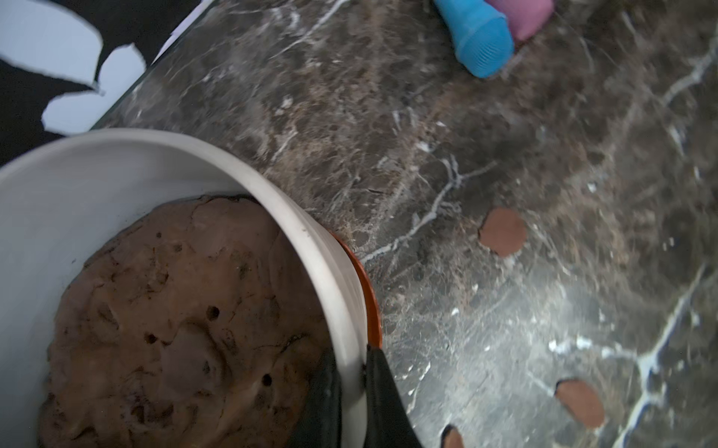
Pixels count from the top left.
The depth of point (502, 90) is 27.5 centimeters.
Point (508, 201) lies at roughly 25.5 centimeters from the camera.
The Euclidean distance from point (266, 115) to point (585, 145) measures 34.5 centimeters.
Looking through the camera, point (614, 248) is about 23.8 centimeters away.
